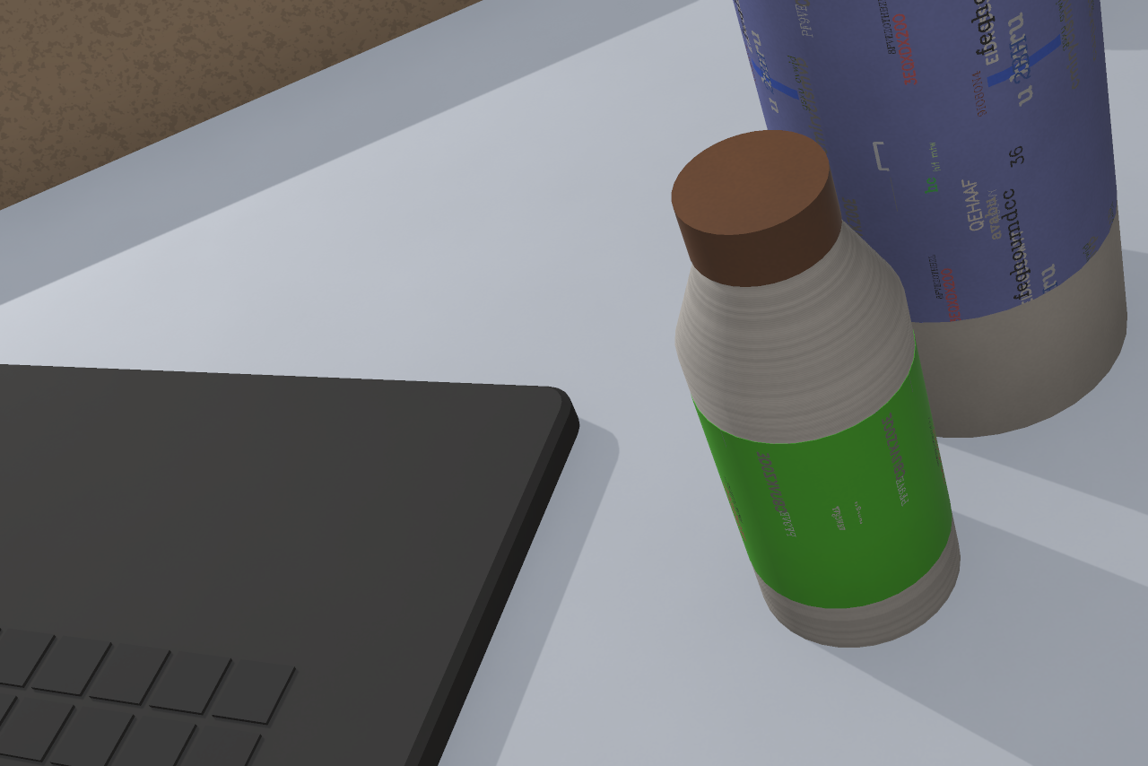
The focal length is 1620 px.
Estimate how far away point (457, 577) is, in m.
0.399
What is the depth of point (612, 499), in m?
0.418
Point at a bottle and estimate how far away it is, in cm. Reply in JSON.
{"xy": [811, 395], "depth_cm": 30.9}
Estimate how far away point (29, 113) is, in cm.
59.4
